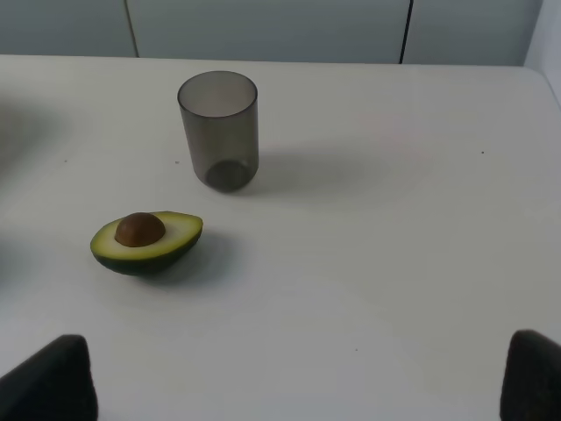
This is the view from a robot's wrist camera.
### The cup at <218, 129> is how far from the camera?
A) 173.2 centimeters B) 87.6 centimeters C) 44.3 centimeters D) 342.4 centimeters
C

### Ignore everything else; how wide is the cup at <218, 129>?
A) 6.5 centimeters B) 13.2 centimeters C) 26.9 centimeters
A

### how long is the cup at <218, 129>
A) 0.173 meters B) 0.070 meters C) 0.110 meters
C

